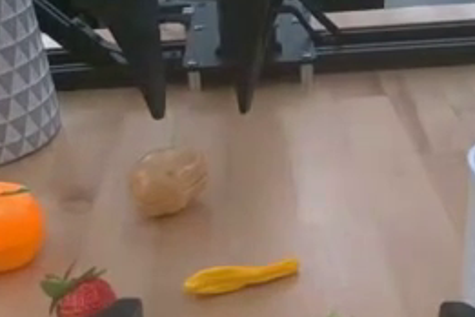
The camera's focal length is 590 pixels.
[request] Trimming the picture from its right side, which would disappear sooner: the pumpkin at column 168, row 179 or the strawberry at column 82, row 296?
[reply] the pumpkin
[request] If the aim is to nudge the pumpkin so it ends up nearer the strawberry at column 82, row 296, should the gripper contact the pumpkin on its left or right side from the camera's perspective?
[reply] right
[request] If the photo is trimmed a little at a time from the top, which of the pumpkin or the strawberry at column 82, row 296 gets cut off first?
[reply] the pumpkin
